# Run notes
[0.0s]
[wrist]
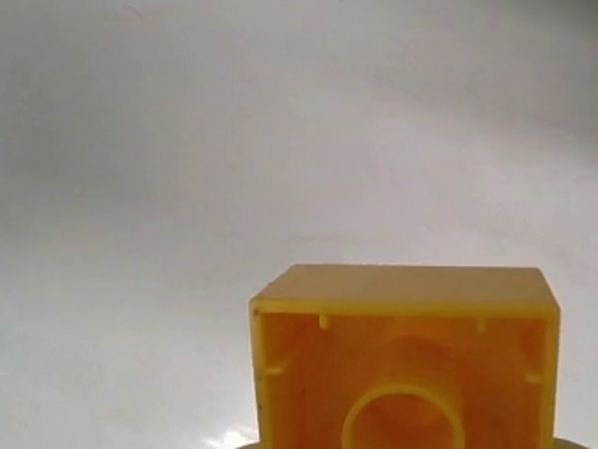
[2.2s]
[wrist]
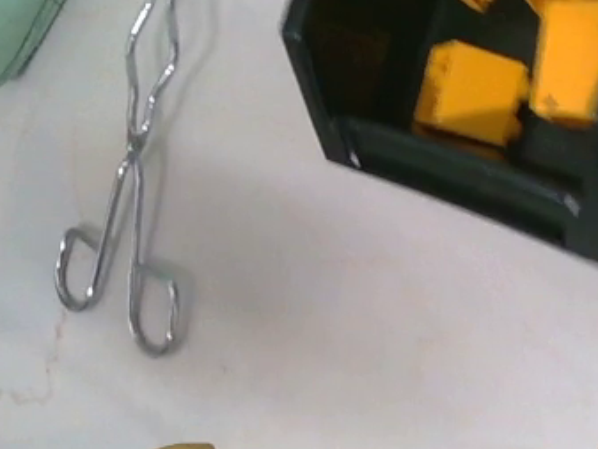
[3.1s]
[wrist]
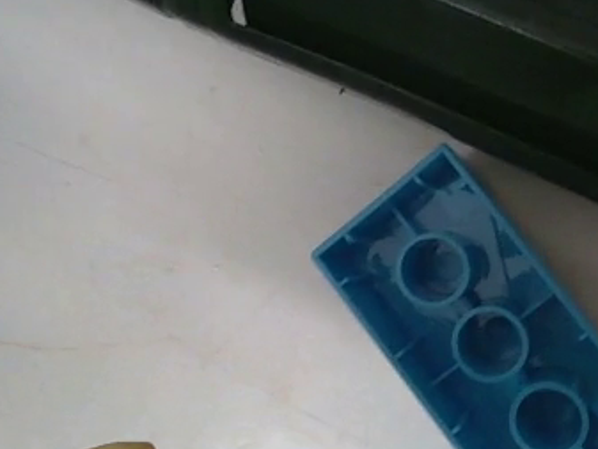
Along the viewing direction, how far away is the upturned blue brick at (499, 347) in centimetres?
11.8cm.
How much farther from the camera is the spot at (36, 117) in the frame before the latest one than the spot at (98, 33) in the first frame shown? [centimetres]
20.9cm.
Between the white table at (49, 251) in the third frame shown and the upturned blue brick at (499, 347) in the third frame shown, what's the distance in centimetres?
11.2cm.
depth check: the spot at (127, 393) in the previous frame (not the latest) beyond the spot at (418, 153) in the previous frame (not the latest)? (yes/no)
Yes.
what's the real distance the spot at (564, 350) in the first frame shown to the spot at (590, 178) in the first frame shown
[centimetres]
4.9cm.
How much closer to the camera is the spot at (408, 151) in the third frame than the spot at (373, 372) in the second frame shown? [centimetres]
15.7cm.
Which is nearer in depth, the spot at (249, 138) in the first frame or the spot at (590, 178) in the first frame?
The spot at (590, 178) in the first frame.
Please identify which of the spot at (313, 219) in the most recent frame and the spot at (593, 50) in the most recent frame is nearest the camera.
The spot at (593, 50) in the most recent frame.
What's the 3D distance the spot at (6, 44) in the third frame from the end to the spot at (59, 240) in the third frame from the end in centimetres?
7.2cm.
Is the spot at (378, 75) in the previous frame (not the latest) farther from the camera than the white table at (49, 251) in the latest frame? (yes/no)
Yes.
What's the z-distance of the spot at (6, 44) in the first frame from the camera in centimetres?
26.2cm.
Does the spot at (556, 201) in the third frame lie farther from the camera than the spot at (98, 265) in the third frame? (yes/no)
No.
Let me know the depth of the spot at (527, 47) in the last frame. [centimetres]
9.4cm.
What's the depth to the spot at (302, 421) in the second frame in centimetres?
32.2cm.
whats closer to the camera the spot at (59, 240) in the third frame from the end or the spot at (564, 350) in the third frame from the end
The spot at (564, 350) in the third frame from the end.
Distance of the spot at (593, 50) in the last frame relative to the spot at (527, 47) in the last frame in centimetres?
0.9cm.
